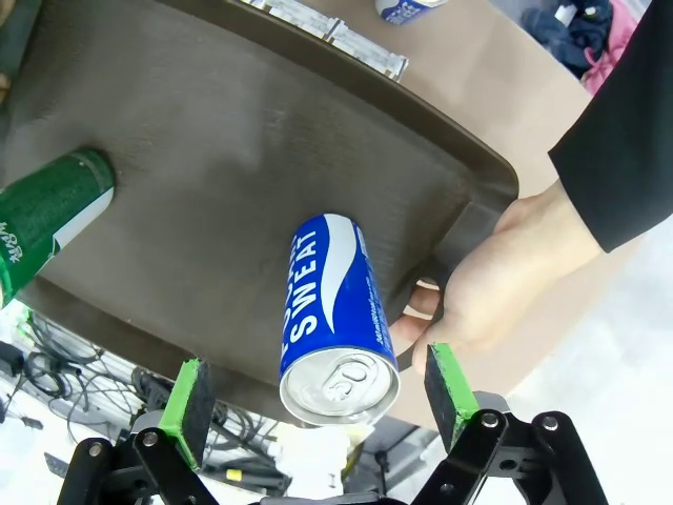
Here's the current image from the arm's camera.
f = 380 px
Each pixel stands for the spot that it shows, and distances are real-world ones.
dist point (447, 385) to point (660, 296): 177cm
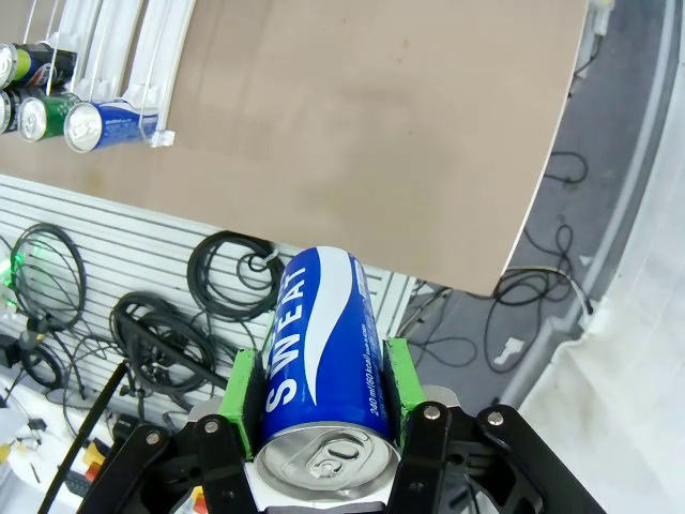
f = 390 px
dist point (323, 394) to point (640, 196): 185cm
